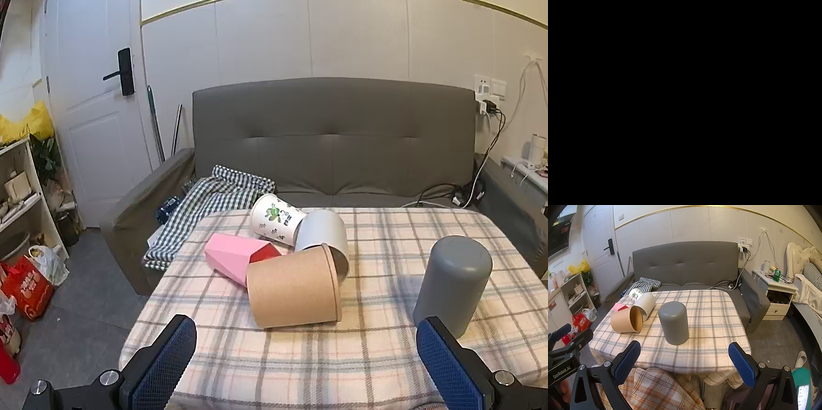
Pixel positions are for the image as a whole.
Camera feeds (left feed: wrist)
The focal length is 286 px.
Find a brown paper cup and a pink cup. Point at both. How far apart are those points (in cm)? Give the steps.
Brown paper cup: at (295, 287), depth ≈ 27.2 cm
Pink cup: at (235, 256), depth ≈ 34.4 cm
Offset across the image ≈ 8.1 cm
Depth offset = 34.4 - 27.2 = 7.2 cm
Total distance = √(offset across the image² + depth offset²) = √(8.1² + 7.2²) = 10.8 cm
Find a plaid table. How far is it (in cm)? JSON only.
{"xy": [362, 352], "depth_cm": 27.7}
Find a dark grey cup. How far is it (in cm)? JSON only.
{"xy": [452, 284], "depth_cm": 24.3}
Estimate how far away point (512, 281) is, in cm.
34.6
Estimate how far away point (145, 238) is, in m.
0.867
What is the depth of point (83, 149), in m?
1.296
